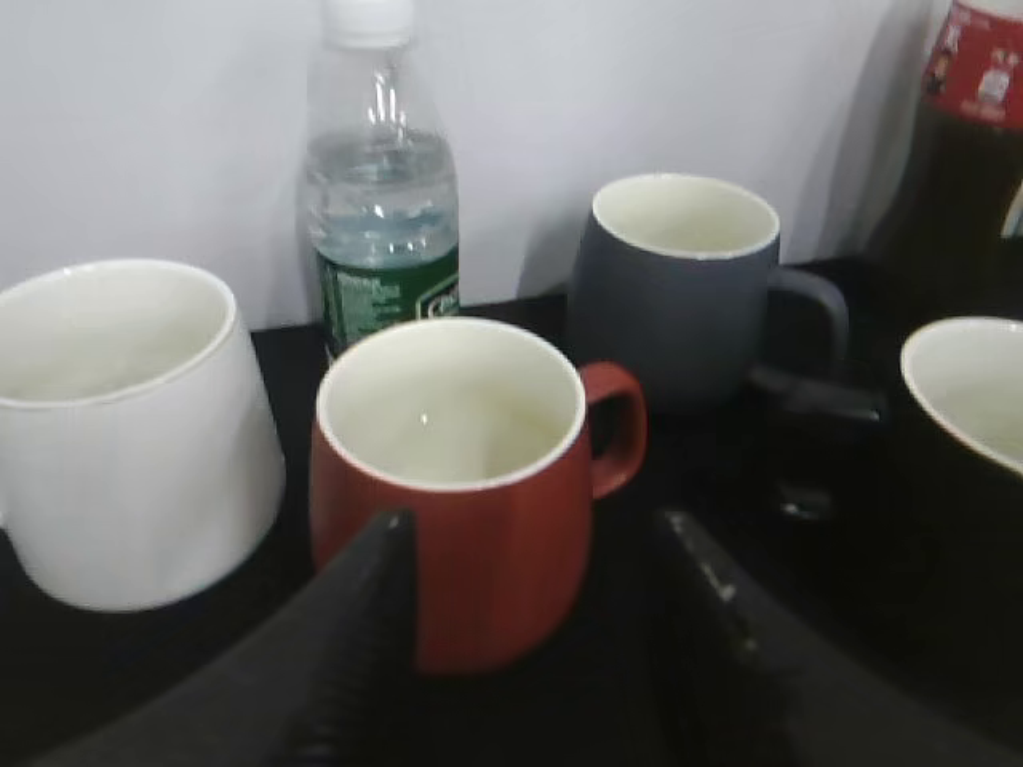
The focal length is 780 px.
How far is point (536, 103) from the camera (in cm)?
35.5
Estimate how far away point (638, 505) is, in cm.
28.8
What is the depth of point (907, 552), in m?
0.239
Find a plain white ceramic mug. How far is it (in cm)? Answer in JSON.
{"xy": [128, 427], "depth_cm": 22.1}
